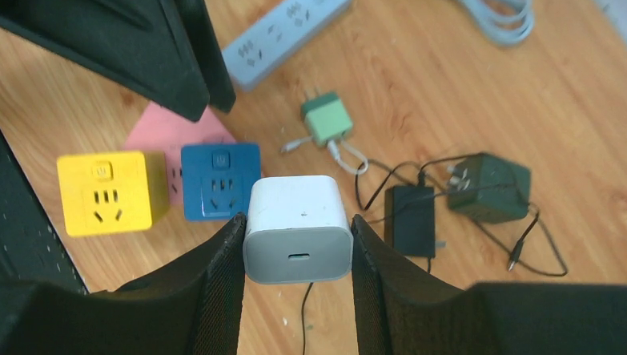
Which is further into the scene, the surface at [222, 262] or the surface at [146, 138]?
Answer: The surface at [146, 138], I'd say.
Which is further into the scene, the surface at [607, 8] or the surface at [349, 318]?
Answer: The surface at [607, 8], I'd say.
The surface at [94, 106] to the surface at [146, 138], how far?
Answer: It comes to 9.0 cm.
Is the surface at [94, 106] in excess of 20 cm from the lens? Reply YES or NO.
Answer: YES
Find out if the surface at [415, 204] is farther than 71 cm from the camera
Reply YES or NO.
Answer: NO
What's the distance to the surface at [441, 268] from the camera position?
Answer: Estimated at 37.0 cm.
Compute the norm of the vector from the surface at [222, 262] to the surface at [607, 8].
Answer: My estimate is 62.7 cm.
How far would I have to move to get from the surface at [415, 204] to the surface at [349, 318] in a straight line?
Answer: Just about 13.3 cm.
